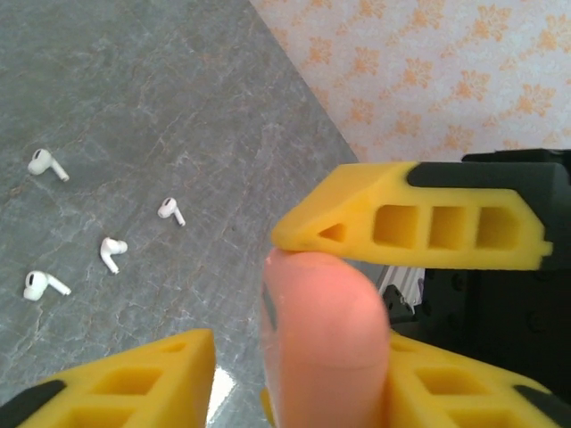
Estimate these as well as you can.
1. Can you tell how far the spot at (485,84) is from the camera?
approximately 0.57 metres
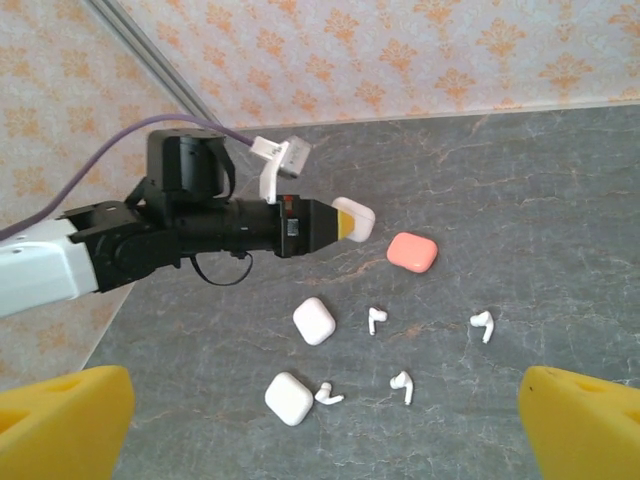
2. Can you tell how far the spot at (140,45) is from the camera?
approximately 0.76 metres
